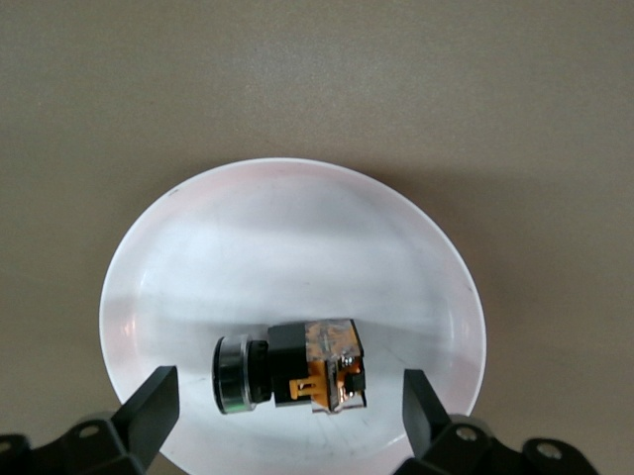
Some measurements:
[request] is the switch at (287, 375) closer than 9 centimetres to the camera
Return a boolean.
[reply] False
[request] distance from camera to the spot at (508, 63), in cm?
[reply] 16.1
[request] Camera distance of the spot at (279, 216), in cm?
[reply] 18.3
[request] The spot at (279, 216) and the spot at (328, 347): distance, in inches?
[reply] 2.5
